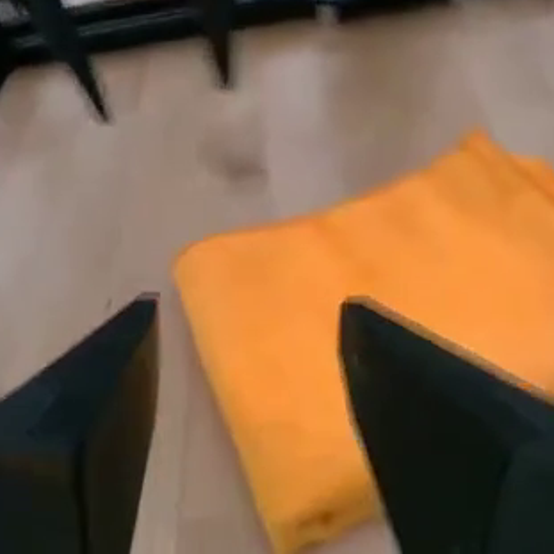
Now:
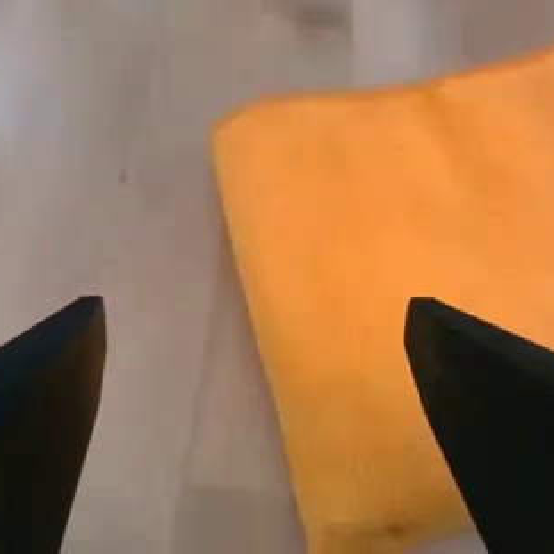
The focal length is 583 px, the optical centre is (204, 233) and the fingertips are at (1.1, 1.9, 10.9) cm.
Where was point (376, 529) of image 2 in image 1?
[312, 519]
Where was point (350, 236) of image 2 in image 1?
[277, 325]
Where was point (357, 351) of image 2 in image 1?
[290, 400]
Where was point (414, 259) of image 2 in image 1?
[322, 336]
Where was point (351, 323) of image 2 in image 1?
[284, 383]
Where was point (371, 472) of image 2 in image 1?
[307, 479]
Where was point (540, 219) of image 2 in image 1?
[403, 299]
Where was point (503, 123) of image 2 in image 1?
[372, 236]
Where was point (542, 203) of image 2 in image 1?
[403, 288]
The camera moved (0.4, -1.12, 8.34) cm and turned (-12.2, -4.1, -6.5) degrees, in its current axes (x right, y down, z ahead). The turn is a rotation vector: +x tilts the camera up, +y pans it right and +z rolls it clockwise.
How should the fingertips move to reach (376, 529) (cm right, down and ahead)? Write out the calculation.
Same point in image 1: (312, 519)
Lens distortion: small
Corrected for the turn = (312, 519) rotated by (12.2, 4.1, 6.5) degrees = (321, 392)
Disparity in y = 392 - 529 = -137 px
Pixels from centre = 392 - 233 = 159 px
Depth = (focal length * move down - pixels from centre * move ahead) / disparity = (583 * (-1.12) - 159 * 8.34) / (-137) = (-652.96 - 1326.06) / (-137) = -1979.02 / (-137) = 14.4 cm
Right of the camera = (x - centre x) * depth / focal length = (376 - 204) * 14.4 / 583 = 4.2 cm
Down from the camera = (y - centre y) * depth / focal length = (529 - 233) * 14.4 / 583 = 7.3 cm
Offset = (right, down, depth) - fingertips = (4.2, 7.3, 14.4) - (1.1, 1.9, 10.9) = (3.1, 5.4, 3.5) cm
Would closing now pinch that exact spot? no
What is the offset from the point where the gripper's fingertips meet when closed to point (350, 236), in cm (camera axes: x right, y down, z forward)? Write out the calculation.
Same point in image 1: (277, 325)
Lens distortion: small
Corrected for the turn = (277, 325) rotated by (12.2, 4.1, 6.5) degrees = (315, 211)
Disparity in x = 315 - 350 = -35 px
Pixels from centre = 315 - 204 = 111 px
Depth = (focal length * move right - pixels from centre * move ahead) / disparity = (583 * 0.4 - 111 * 8.34) / (-35) = (233.2 - 925.74) / (-35) = -692.54 / (-35) = 19.8 cm
Right of the camera = (x - centre x) * depth / focal length = (350 - 204) * 19.8 / 583 = 5.0 cm
Down from the camera = (y - centre y) * depth / focal length = (236 - 233) * 19.8 / 583 = 0.1 cm
Offset = (right, down, depth) - fingertips = (5.0, 0.1, 19.8) - (1.1, 1.9, 10.9) = (3.9, -1.8, 8.9) cm
Would closing now pinch that exact spot? no
